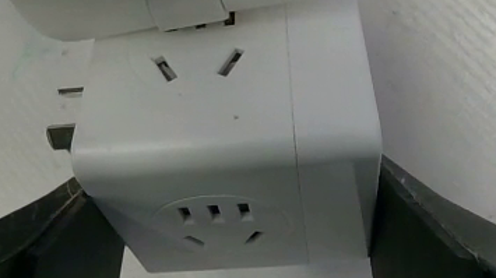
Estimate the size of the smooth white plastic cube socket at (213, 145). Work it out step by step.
Real size ≈ 5.8 cm
Edge pixels: (74, 172), (376, 115)
Size in the image = √((376 - 74)² + (172 - 115)²) = 307 px
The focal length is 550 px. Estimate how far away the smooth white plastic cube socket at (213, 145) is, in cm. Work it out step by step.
Distance = focal length × real size / size in the image = 550 × 5.8 / 307 = 10.4 cm
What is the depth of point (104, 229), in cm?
11.9
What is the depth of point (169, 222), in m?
0.120
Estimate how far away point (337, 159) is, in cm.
10.2
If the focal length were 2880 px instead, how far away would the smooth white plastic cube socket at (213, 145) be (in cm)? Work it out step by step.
Distance = focal length × real size / size in the image = 2880 × 5.8 / 307 = 54.4 cm
